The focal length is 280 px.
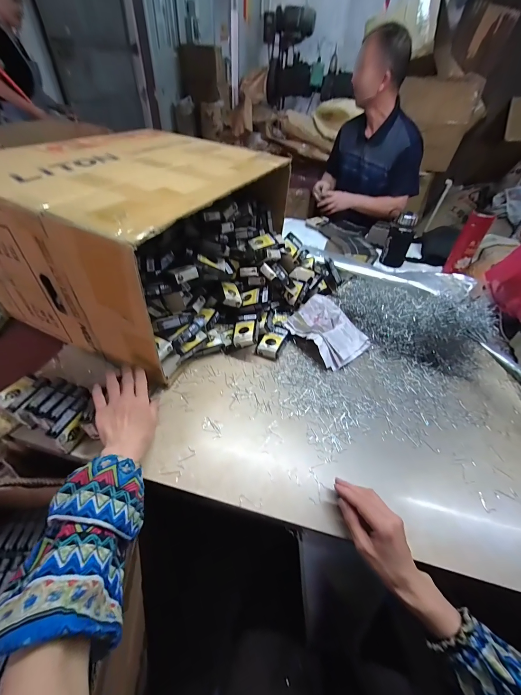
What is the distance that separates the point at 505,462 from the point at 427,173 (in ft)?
7.76

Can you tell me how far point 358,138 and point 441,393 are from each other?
1.20 meters

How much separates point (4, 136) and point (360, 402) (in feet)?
5.67

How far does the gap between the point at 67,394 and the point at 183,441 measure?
215 millimetres

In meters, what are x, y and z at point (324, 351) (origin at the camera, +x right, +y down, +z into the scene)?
(0.143, 0.008, 0.628)

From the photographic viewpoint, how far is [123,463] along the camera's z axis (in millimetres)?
377

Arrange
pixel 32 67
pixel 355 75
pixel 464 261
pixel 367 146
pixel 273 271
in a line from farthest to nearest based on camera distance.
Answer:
pixel 32 67
pixel 367 146
pixel 355 75
pixel 464 261
pixel 273 271

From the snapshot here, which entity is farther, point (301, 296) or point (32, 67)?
point (32, 67)

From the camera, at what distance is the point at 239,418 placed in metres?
0.54

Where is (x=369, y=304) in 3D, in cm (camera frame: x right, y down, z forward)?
(27.7, -10.9, 71.7)

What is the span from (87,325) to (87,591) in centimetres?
42.0

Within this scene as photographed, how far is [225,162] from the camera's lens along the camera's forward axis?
65.9 cm

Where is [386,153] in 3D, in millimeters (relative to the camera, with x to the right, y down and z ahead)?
(525, -811, 1178)

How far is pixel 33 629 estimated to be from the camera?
23.4 centimetres

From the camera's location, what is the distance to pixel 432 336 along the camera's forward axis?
630mm

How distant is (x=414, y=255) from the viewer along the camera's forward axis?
3.428ft

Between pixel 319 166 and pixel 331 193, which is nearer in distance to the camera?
pixel 331 193

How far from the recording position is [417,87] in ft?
5.65

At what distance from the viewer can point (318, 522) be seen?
421 mm

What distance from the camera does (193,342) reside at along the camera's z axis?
602 millimetres

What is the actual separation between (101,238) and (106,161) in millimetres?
318

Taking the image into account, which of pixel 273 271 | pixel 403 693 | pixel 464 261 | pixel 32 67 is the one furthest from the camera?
pixel 32 67

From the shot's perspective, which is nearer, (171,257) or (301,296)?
(171,257)
